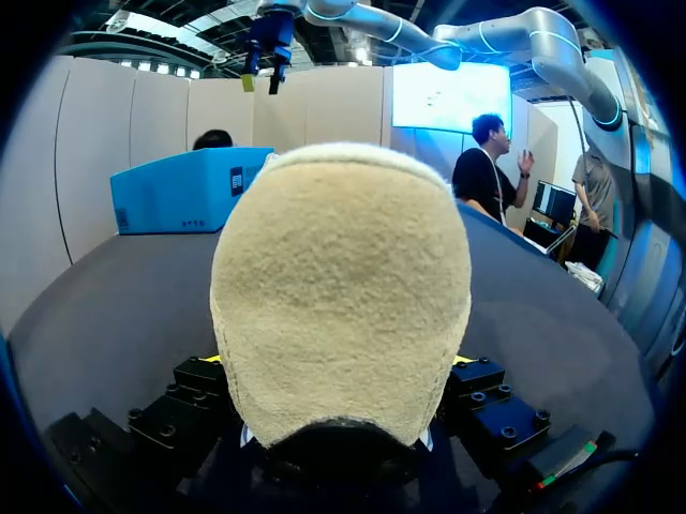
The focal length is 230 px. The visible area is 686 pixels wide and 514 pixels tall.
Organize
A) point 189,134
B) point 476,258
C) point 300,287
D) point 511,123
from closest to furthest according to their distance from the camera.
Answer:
1. point 300,287
2. point 476,258
3. point 511,123
4. point 189,134

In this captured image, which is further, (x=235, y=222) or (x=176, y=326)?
(x=176, y=326)

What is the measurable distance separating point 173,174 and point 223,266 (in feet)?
1.210

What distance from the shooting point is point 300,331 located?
0.047 m

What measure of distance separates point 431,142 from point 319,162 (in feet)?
7.441

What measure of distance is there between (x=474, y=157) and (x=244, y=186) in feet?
3.923

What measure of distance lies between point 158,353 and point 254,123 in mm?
2872

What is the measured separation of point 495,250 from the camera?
1.078 ft

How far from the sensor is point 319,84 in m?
1.835

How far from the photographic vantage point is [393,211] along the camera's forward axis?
4.5 centimetres

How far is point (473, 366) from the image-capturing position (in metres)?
0.066

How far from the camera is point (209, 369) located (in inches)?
2.49

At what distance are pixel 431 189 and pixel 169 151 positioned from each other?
105.12 inches

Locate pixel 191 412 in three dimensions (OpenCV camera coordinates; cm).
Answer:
(-4.3, 4.3, 4.4)

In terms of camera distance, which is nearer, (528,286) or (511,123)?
(528,286)

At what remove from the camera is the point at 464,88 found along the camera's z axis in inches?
45.86

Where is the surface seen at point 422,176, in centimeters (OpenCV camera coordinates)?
(1.9, -2.0, 4.7)

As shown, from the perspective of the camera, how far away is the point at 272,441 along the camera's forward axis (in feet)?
0.158

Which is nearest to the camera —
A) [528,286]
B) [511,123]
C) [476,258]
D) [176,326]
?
[176,326]

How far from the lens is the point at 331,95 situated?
187.2 centimetres

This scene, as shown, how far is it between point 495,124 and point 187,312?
153.9cm

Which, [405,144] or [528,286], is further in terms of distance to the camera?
[405,144]

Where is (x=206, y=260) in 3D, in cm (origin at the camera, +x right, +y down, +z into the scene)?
(-16.8, -0.2, 24.9)
